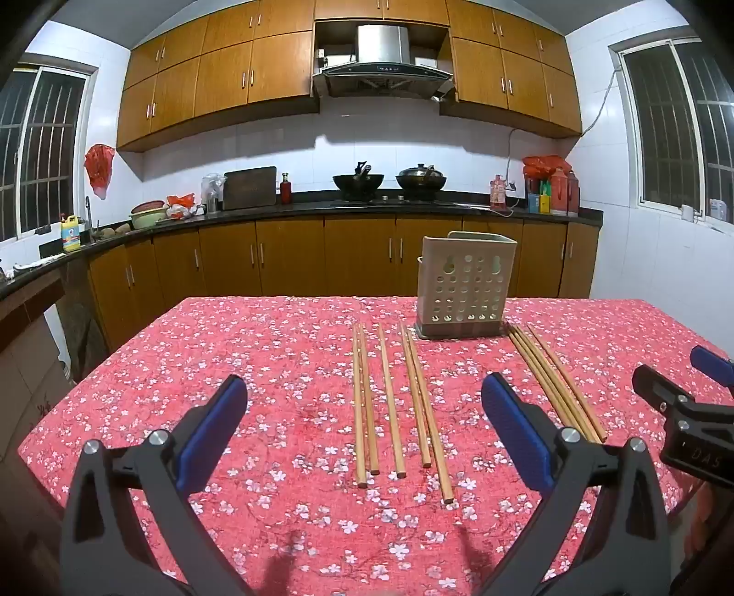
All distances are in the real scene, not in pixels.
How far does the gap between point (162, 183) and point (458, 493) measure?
266.1 cm

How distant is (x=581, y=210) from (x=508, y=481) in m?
2.343

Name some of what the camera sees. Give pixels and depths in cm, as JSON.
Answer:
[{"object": "floral cloth table cover", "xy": [275, 358], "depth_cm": 34.4}, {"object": "smooth perforated plastic holder", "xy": [464, 284], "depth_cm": 36.4}]

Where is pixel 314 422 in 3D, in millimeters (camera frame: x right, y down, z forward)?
(-48, 115, 241)

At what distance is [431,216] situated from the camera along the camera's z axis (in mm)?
1452

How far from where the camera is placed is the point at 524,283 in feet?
5.280

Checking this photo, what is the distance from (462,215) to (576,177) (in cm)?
129.4

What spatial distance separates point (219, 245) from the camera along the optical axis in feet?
4.731

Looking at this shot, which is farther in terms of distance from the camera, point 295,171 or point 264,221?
point 295,171

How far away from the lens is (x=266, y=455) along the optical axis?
0.653 ft

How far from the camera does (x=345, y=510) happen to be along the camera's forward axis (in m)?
0.155

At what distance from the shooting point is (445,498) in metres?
0.158

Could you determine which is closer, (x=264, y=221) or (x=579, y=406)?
(x=579, y=406)

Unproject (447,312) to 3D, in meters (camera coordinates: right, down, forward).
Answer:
(0.113, 0.019, 0.380)

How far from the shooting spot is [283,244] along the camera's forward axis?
146.7 cm

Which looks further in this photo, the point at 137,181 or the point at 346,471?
the point at 137,181

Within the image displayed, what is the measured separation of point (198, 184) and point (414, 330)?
219.5cm

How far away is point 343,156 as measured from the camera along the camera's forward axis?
182.8cm
